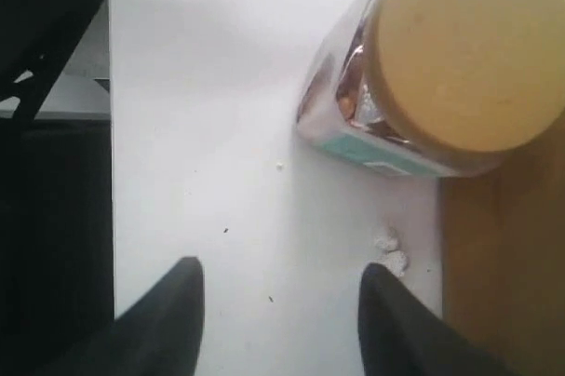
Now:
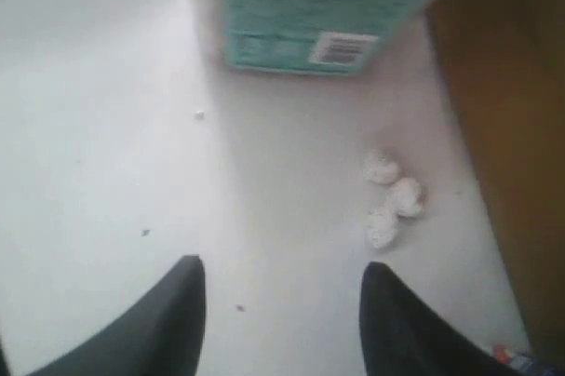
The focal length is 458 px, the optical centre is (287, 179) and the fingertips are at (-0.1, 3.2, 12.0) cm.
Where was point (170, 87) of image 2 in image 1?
[266, 143]
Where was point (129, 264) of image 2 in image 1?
[209, 247]
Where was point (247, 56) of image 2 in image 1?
[329, 148]
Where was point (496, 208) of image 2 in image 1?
[449, 288]
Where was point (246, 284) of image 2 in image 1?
[279, 284]
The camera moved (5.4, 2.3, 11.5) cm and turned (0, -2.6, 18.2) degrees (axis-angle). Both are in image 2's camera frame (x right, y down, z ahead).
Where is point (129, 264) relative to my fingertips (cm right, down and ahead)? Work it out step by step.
Same point in image 1: (209, 247)
Lens distortion: small
Corrected for the turn = (209, 247) rotated by (0, 2.6, -18.2) degrees = (255, 264)
Disparity in x = 255 − 129 = 126 px
Pixels from centre = 255 − 287 = -32 px
Depth = (focal length × move right − pixels from centre × move ahead) ÷ disparity = (458 × 5.4 − (-32) × 11.5) ÷ 126 = (2473.2 − (-368)) ÷ 126 = 2841.2 ÷ 126 = 22.5 cm
Right of the camera = (x − centre x) × depth ÷ focal length = (129 − 287) × 22.5 ÷ 458 = -7.8 cm
Down from the camera = (y − centre y) × depth ÷ focal length = (264 − 179) × 22.5 ÷ 458 = 4.2 cm
From the fingertips = (right, down, depth) − fingertips = (-7.8, 4.2, 22.5) − (-0.1, 3.2, 12.0) = (-7.7, 1.0, 10.5) cm
Between the fingers? no
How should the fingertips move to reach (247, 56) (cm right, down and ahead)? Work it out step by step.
Same point in image 1: (329, 148)
Lens distortion: small
Corrected for the turn = (329, 148) rotated by (0, 2.6, -18.2) degrees = (338, 133)
Disparity in x = 338 − 247 = 91 px
Pixels from centre = 338 − 287 = 51 px
Depth = (focal length × move right − pixels from centre × move ahead) ÷ disparity = (458 × 5.4 − 51 × 11.5) ÷ 91 = (2473.2 − 586.5) ÷ 91 = 1886.7 ÷ 91 = 20.7 cm
Right of the camera = (x − centre x) × depth ÷ focal length = (247 − 287) × 20.7 ÷ 458 = -1.8 cm
Down from the camera = (y − centre y) × depth ÷ focal length = (56 − 179) × 20.7 ÷ 458 = -5.6 cm
From the fingertips = (right, down, depth) − fingertips = (-1.8, -5.6, 20.7) − (-0.1, 3.2, 12.0) = (-1.7, -8.8, 8.7) cm
Between the fingers? no
